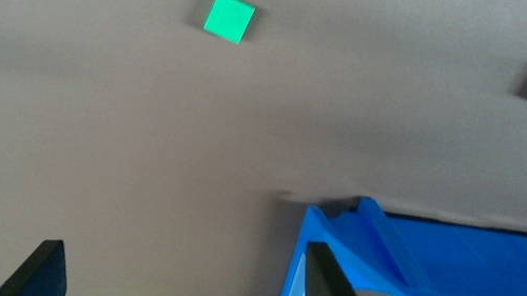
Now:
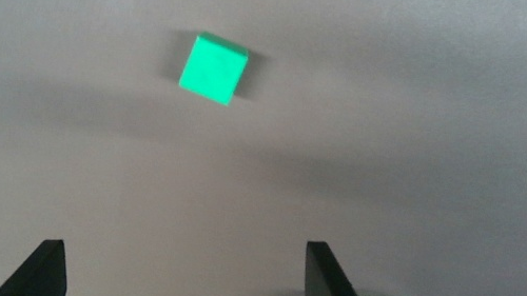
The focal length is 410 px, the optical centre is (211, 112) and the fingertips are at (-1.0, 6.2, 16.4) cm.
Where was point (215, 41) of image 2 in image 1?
out of view
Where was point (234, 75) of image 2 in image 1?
[244, 22]
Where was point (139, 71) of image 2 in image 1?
[169, 17]
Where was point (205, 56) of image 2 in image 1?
[224, 7]
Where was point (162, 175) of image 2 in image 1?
[183, 99]
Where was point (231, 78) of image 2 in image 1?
[242, 24]
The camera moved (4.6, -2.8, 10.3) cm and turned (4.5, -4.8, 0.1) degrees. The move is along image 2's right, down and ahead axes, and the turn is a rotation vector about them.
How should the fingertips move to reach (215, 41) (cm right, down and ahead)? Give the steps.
In image 1: out of view, so can't triangulate
Depth by eye ≈ 27.8 cm
Right of the camera = (x - centre x) * depth / focal length = (215 - 211) * 27.8 / 410 = 0.3 cm
Down from the camera = (y - centre y) * depth / focal length = (41 - 112) * 27.8 / 410 = -4.8 cm
From the fingertips = (right, down, depth) - fingertips = (0.3, -4.8, 27.8) - (-1.0, 6.2, 16.4) = (1.3, -11.0, 11.4) cm
Between the fingers? no
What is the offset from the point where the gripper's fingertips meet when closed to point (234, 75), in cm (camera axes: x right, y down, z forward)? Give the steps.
In image 1: (244, 22)
Lens distortion: small
With the camera's turn undone = (244, 22) rotated by (-4.5, 4.8, -0.1) degrees = (278, 54)
Disparity in x = 278 - 234 = 44 px
Pixels from centre = 278 - 211 = 67 px
Depth = (focal length * move right - pixels from centre * move ahead) / disparity = (410 * 4.6 - 67 * 10.3) / 44 = (1886 - 690.1) / 44 = 1195.9 / 44 = 27.2 cm
Right of the camera = (x - centre x) * depth / focal length = (234 - 211) * 27.2 / 410 = 1.5 cm
Down from the camera = (y - centre y) * depth / focal length = (75 - 112) * 27.2 / 410 = -2.5 cm
From the fingertips = (right, down, depth) - fingertips = (1.5, -2.5, 27.2) - (-1.0, 6.2, 16.4) = (2.5, -8.7, 10.8) cm
Between the fingers? no
